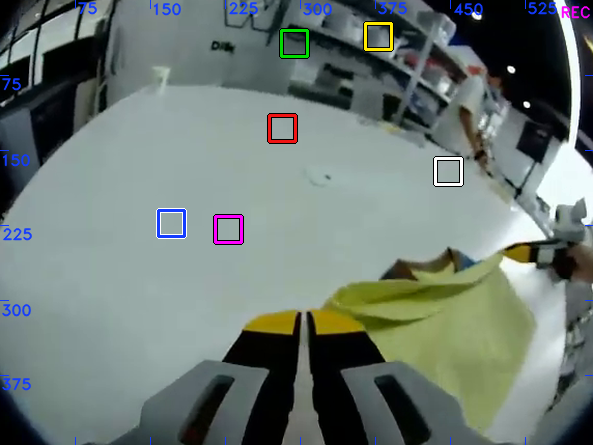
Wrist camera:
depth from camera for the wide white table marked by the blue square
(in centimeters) ~18.8 cm
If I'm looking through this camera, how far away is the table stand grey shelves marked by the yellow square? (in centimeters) ~146.4 cm
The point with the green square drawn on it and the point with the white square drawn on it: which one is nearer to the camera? The point with the white square drawn on it
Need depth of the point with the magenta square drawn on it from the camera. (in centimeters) ~20.5 cm
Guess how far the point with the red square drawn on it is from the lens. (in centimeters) ~44.9 cm
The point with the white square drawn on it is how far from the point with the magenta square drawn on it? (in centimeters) ~82.2 cm
